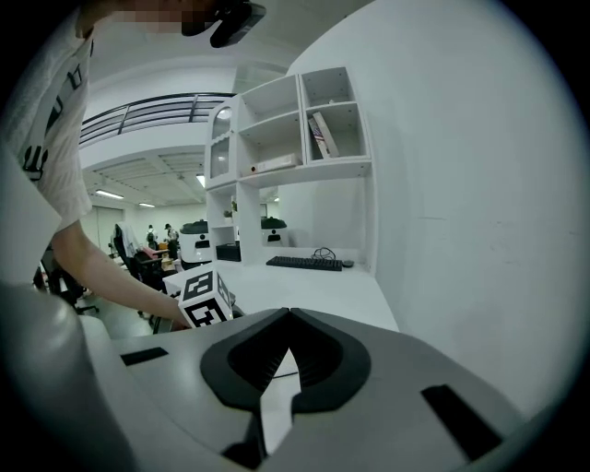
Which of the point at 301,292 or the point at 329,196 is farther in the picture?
the point at 329,196

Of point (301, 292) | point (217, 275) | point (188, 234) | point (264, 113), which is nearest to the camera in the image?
point (217, 275)

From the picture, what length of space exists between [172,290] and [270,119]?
3.143 ft

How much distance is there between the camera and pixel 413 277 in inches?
21.98

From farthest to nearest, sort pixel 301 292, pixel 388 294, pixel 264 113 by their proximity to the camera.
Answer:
1. pixel 264 113
2. pixel 388 294
3. pixel 301 292

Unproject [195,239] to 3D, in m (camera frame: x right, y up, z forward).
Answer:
(-0.927, -0.018, 1.146)

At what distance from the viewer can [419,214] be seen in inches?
20.27

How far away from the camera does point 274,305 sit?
0.397 metres

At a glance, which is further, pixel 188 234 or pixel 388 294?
pixel 188 234

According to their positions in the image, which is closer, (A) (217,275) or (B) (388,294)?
(A) (217,275)

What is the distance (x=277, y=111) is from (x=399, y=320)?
153.2cm

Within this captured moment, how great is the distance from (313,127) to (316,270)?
2.305 feet

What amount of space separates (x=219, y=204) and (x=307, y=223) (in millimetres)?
816

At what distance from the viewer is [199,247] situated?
1168mm

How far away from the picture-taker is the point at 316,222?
4.132 feet

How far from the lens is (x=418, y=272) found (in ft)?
1.743

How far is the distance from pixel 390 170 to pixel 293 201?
1.057 m

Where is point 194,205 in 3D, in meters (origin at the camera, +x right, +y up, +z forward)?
(-3.020, 0.974, 3.632)

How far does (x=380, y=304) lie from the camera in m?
0.358

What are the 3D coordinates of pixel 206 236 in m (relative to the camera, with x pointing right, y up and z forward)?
(-0.836, 0.008, 1.181)

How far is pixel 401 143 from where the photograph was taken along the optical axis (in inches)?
20.45

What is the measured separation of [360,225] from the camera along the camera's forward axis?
2.889 feet

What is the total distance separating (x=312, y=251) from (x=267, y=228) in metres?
0.801
